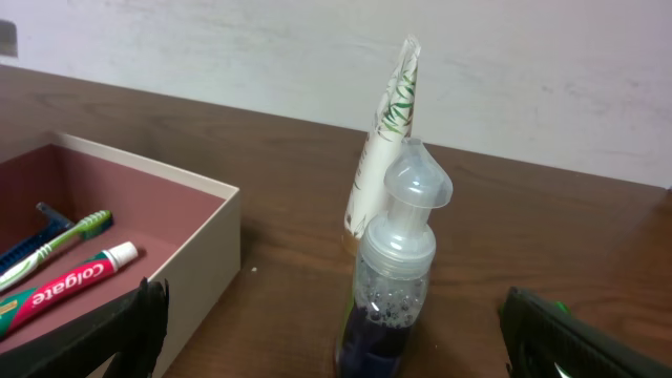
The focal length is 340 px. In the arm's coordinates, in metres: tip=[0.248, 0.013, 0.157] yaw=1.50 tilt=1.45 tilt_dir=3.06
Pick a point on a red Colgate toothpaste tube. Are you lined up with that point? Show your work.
Red Colgate toothpaste tube: pixel (26, 303)
Where the gripper would land if lowered straight down: below the image
Offset right in the image ≈ -0.203 m
Offset up in the image ≈ 0.095 m
Image right, in the arm's axes = (cos(yaw), sin(yaw)) = (cos(1.50), sin(1.50)) = (0.071, 0.997)
Image up, in the arm's axes = (-sin(yaw), cos(yaw)) = (-0.997, 0.071)
Move = offset right × image right + offset up × image up = -0.203 × (0.071, 0.997) + 0.095 × (-0.997, 0.071) = (-0.109, -0.196) m
Target = tip + move = (0.248, 0.013) + (-0.109, -0.196) = (0.139, -0.183) m
Length of the move = √((-0.109)² + (-0.196)²) = 0.224 m
Lined up (within 0.02 m)? 0.224 ≥ 0.02, so no
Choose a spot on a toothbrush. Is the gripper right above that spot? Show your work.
Toothbrush: pixel (89, 227)
Where the gripper would land if lowered straight down: below the image
Offset right in the image ≈ -0.207 m
Offset up in the image ≈ 0.174 m
Image right, in the arm's axes = (cos(yaw), sin(yaw)) = (cos(1.50), sin(1.50)) = (0.071, 0.997)
Image up, in the arm's axes = (-sin(yaw), cos(yaw)) = (-0.997, 0.071)
Move = offset right × image right + offset up × image up = -0.207 × (0.071, 0.997) + 0.174 × (-0.997, 0.071) = (-0.188, -0.194) m
Target = tip + move = (0.248, 0.013) + (-0.188, -0.194) = (0.060, -0.181) m
Length of the move = √((-0.188)² + (-0.194)²) = 0.270 m
Lined up (within 0.02 m)? 0.270 ≥ 0.02, so no
